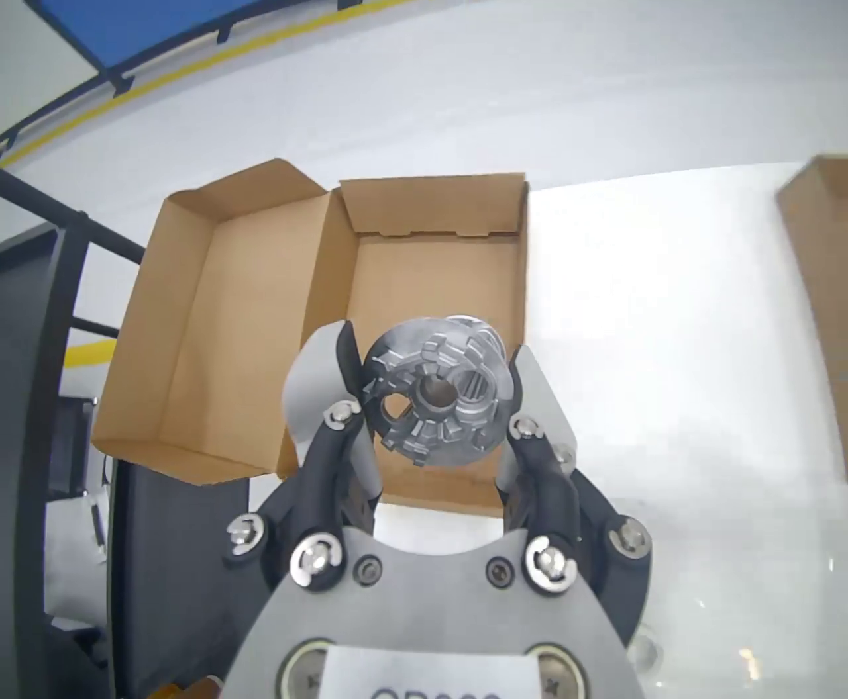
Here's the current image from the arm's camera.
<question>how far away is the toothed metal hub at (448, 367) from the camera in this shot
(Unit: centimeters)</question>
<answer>The camera is 10.8 centimeters from the toothed metal hub at (448, 367).</answer>
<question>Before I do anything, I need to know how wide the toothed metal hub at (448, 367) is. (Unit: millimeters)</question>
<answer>Looks like 53 millimeters.</answer>
